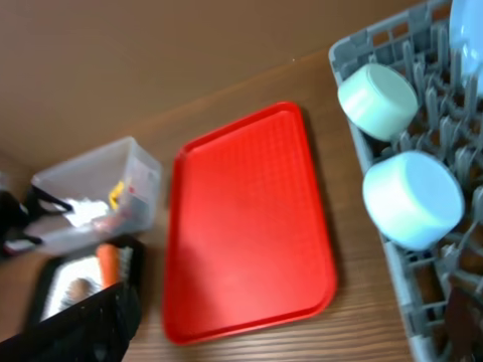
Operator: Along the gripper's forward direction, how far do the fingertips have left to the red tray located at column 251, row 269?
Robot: 0.342 m.
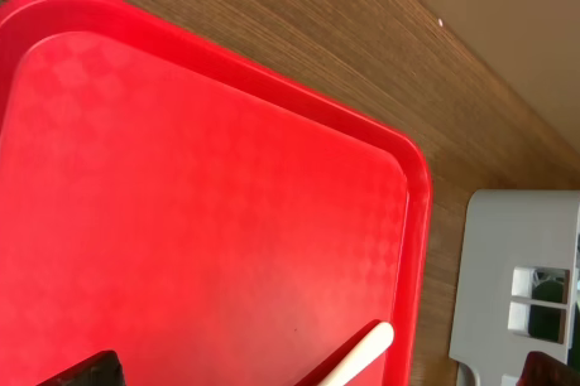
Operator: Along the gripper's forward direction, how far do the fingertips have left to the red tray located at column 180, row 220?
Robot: 0.137 m.
